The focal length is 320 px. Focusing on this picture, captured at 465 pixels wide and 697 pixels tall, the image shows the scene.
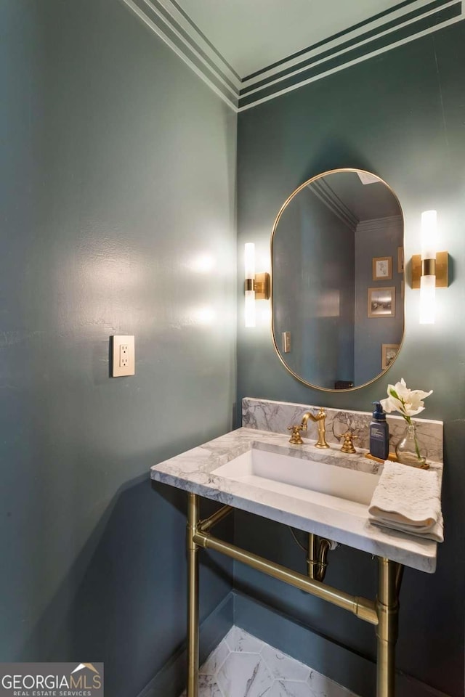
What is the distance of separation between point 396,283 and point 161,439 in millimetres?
1021

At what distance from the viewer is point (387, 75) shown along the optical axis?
1169 mm

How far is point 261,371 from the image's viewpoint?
58.6 inches

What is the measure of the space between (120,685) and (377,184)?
6.15 feet

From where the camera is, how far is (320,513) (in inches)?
29.4

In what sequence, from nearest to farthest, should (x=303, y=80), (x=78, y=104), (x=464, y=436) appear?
(x=78, y=104)
(x=464, y=436)
(x=303, y=80)

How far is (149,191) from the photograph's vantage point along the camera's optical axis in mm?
1082

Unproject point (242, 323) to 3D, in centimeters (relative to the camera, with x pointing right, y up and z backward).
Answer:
(5, 12, -154)

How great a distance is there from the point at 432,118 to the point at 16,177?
1293 millimetres

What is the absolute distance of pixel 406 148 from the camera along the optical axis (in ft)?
3.72

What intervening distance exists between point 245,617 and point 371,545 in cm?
119

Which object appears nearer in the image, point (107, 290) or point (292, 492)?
point (107, 290)

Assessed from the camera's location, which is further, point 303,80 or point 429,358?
point 303,80

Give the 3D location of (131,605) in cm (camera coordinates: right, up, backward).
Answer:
(-32, -83, -103)

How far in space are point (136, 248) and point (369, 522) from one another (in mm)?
995

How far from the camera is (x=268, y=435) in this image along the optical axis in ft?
4.51

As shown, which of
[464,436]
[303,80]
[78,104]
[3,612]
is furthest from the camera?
[303,80]

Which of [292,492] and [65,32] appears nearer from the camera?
[65,32]

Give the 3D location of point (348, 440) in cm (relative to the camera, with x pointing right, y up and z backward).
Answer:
(43, -34, -118)

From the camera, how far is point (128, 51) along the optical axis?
1005mm

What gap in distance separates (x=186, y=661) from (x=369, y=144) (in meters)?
2.00

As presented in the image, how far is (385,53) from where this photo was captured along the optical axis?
117 cm

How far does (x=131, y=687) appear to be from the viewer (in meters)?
1.02
